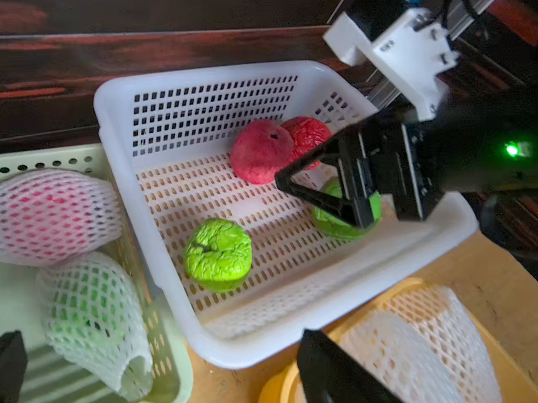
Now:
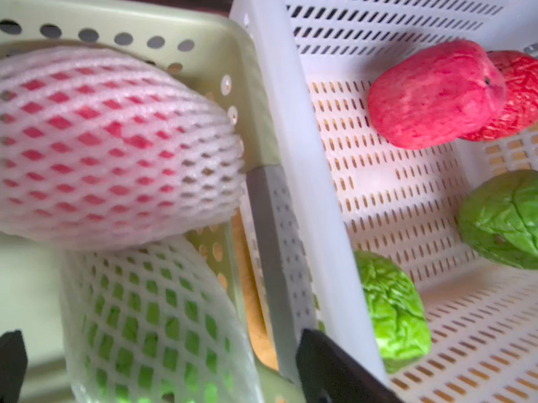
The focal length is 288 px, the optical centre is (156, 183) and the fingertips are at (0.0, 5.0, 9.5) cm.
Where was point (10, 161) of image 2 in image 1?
[6, 228]
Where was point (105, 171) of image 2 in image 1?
[48, 223]
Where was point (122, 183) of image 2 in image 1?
[56, 228]
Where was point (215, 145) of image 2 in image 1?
[102, 203]
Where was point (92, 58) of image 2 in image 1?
[40, 174]
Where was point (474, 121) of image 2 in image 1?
[275, 159]
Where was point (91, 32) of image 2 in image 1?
[40, 164]
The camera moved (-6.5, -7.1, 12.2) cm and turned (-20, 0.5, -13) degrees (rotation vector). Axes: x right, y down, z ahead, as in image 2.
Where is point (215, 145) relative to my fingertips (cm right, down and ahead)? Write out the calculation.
In image 1: (102, 203)
Lens distortion: small
Corrected for the turn = (102, 203) rotated by (20, -0.5, 13) degrees = (105, 87)
Disparity in x = 105 - 215 = -110 px
Pixels from centre = 105 - 156 = -51 px
Depth = (focal length * move right - pixels from centre * move ahead) / disparity = (288 * (-6.5) - (-51) * 12.2) / (-110) = (-1872 - (-622.2)) / (-110) = -1249.8 / (-110) = 11.4 cm
Right of the camera = (x - centre x) * depth / focal length = (215 - 156) * 11.4 / 288 = 2.3 cm
Down from the camera = (y - centre y) * depth / focal length = (145 - 183) * 11.4 / 288 = -1.5 cm
Offset = (right, down, depth) - fingertips = (2.3, -1.5, 11.4) - (0.0, 5.0, 9.5) = (2.3, -6.5, 1.9) cm
Between the fingers? no
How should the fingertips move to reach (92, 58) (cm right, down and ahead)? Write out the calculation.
In image 1: (40, 174)
Lens distortion: small
Corrected for the turn = (40, 174) rotated by (20, -0.5, 13) degrees = (44, 38)
Disparity in x = 44 - 92 = -48 px
Pixels from centre = 44 - 156 = -112 px
Depth = (focal length * move right - pixels from centre * move ahead) / disparity = (288 * (-6.5) - (-112) * 12.2) / (-48) = (-1872 - (-1366.4)) / (-48) = -505.6 / (-48) = 10.5 cm
Right of the camera ≈ -2.3 cm
Down from the camera ≈ -4.2 cm
Offset = (right, down, depth) - fingertips = (-2.3, -4.2, 10.5) - (0.0, 5.0, 9.5) = (-2.3, -9.2, 1.0) cm
Between the fingers? no
